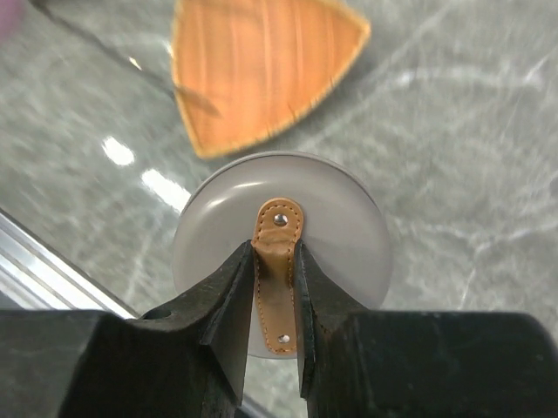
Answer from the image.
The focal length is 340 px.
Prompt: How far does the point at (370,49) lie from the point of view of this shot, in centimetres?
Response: 40.0 centimetres

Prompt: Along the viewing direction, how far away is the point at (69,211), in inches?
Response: 17.9 inches

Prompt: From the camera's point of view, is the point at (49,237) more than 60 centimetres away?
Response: No

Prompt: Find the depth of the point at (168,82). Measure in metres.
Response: 0.429 metres

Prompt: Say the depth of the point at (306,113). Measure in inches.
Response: 16.2 inches

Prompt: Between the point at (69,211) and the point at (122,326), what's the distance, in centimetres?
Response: 50.1 centimetres

